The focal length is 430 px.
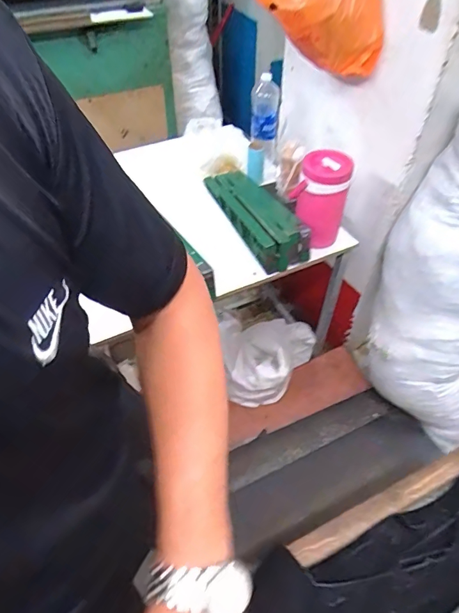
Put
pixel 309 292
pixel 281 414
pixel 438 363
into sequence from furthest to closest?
pixel 309 292, pixel 281 414, pixel 438 363

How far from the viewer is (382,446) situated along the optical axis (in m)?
1.521

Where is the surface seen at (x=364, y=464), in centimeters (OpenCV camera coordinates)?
(47.4, 55.7, 149.6)

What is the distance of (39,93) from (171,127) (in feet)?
8.174

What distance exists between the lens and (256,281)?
4.036 feet

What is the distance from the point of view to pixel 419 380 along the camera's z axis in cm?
135.4

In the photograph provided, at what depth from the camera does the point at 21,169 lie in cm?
21.8

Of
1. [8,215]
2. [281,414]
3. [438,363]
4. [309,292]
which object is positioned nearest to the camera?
[8,215]

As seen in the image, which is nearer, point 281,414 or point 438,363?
point 438,363

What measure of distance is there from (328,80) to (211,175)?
0.502 m

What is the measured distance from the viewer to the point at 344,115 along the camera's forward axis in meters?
1.378

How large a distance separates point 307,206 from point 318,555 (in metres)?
0.984

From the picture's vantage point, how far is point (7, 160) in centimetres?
21.1

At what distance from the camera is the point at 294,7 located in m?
1.035

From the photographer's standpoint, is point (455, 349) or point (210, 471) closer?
point (210, 471)

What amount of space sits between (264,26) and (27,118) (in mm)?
2480

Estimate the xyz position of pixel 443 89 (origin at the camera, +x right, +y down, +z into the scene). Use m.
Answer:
(0.558, -0.564, 1.105)

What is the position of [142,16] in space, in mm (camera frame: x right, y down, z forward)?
(-413, -1373, 2013)

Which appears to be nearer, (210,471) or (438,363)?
(210,471)

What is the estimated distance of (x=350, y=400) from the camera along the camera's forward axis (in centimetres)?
164.1

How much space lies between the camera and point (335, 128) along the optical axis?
1.409 meters

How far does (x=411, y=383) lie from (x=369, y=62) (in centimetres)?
96.4

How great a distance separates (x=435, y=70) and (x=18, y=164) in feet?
3.803
